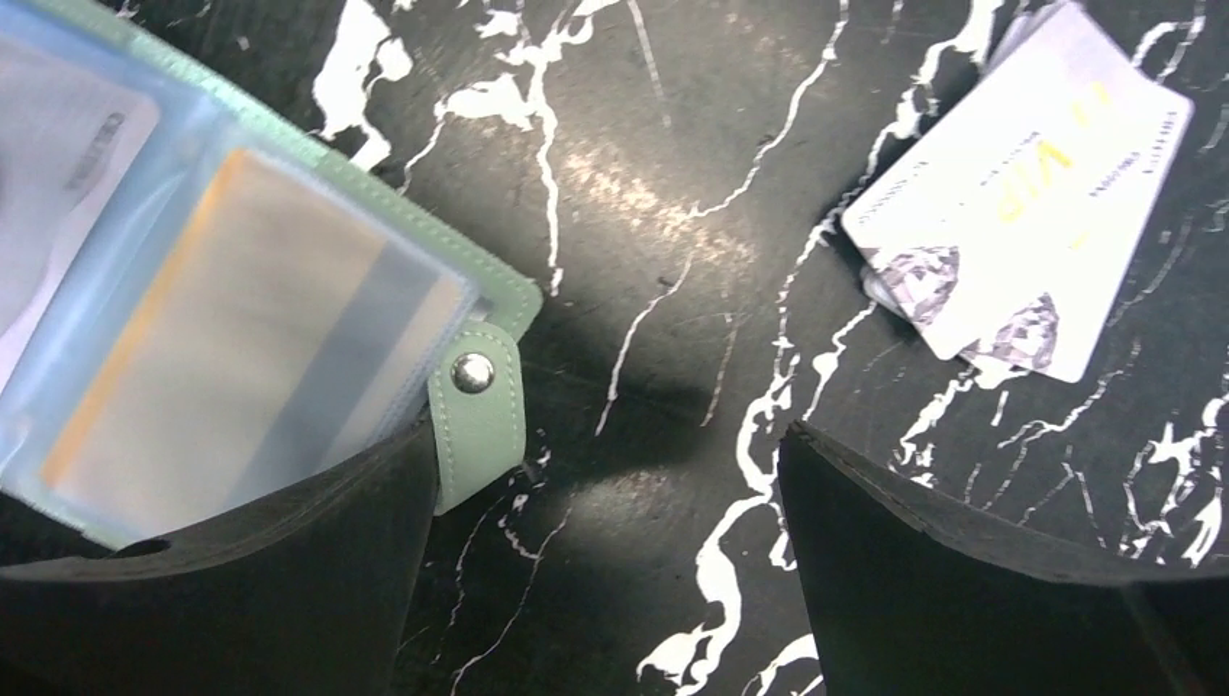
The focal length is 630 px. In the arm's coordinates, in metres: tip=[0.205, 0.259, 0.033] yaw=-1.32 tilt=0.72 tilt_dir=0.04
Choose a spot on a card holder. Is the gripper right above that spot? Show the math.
Card holder: pixel (274, 303)
Going straight down, the gripper lands at: (594, 414)
Error right in the image ≈ -0.071 m
Error up in the image ≈ 0.033 m
Image right, in the arm's axes = (cos(yaw), sin(yaw)) = (cos(-1.32), sin(-1.32)) = (0.248, -0.969)
Image up, in the arm's axes = (-sin(yaw), cos(yaw)) = (0.969, 0.248)
Move = error right × image right + error up × image up = -0.071 × (0.248, -0.969) + 0.033 × (0.969, 0.248) = (0.014, 0.077) m
Target = tip + move = (0.205, 0.259) + (0.014, 0.077) = (0.219, 0.336) m
Length of the move = √(0.014² + 0.077²) = 0.078 m
Lined up (within 0.02 m)? 0.078 ≥ 0.02, so no
